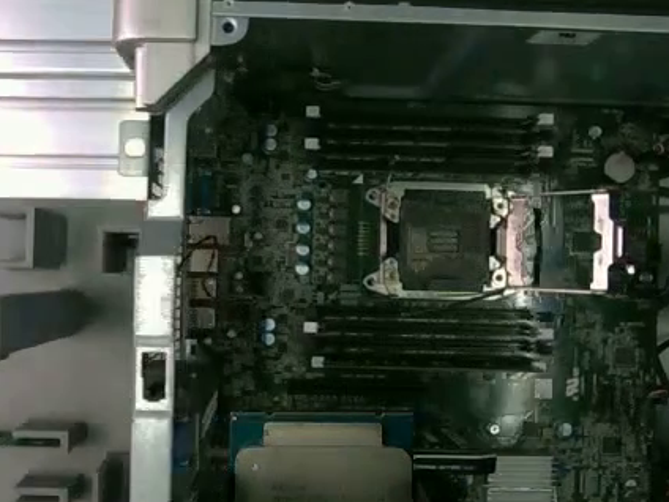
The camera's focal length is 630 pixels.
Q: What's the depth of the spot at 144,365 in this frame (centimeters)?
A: About 24.9 centimeters
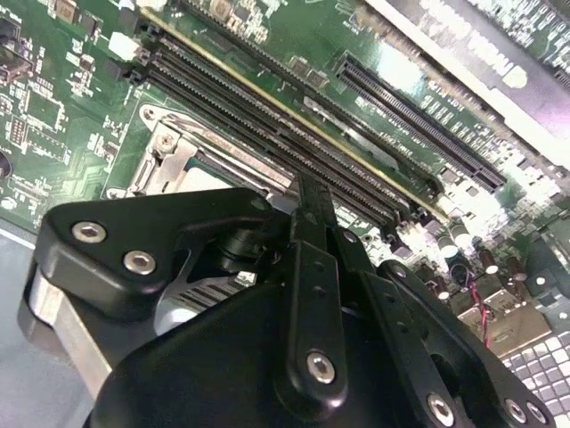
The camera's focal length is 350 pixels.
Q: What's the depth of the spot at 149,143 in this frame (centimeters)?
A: About 17.0 centimeters
